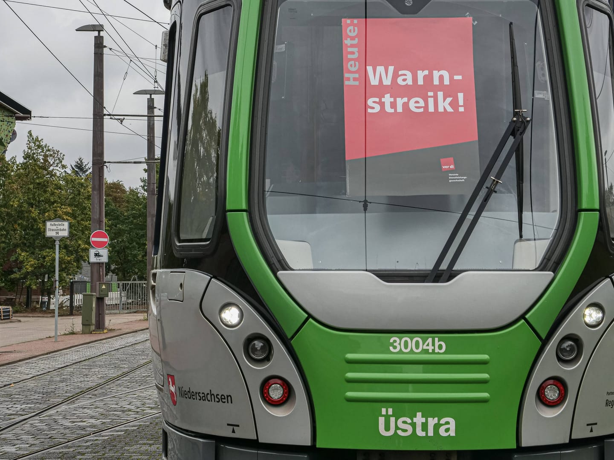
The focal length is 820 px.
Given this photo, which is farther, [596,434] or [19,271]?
[19,271]

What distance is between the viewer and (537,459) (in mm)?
3234

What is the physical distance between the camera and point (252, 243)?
3413mm

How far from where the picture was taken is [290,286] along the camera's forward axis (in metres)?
3.32

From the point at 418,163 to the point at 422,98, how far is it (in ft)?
0.94

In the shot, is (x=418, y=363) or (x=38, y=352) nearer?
(x=418, y=363)

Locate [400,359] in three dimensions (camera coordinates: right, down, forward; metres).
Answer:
(0.36, 0.51, 3.19)

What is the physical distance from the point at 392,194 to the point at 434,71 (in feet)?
1.90

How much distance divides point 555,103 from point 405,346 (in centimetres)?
128

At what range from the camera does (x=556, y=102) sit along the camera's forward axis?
3.55 metres

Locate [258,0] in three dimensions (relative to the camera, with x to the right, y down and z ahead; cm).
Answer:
(-22, -103, 367)

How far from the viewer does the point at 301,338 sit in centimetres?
328

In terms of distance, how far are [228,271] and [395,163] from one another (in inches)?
33.8

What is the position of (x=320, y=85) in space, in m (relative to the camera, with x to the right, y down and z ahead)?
(0.06, -0.65, 3.67)

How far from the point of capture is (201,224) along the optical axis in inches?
143

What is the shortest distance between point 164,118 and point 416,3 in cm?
142

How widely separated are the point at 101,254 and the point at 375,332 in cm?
2106

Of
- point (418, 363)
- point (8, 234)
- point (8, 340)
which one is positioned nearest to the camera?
point (418, 363)

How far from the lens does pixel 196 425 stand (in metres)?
3.52

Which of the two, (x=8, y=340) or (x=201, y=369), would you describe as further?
(x=8, y=340)

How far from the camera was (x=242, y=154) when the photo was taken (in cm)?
355

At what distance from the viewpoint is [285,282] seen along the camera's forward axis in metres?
3.32

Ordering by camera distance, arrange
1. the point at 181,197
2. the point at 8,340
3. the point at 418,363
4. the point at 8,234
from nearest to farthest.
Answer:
the point at 418,363 → the point at 181,197 → the point at 8,340 → the point at 8,234
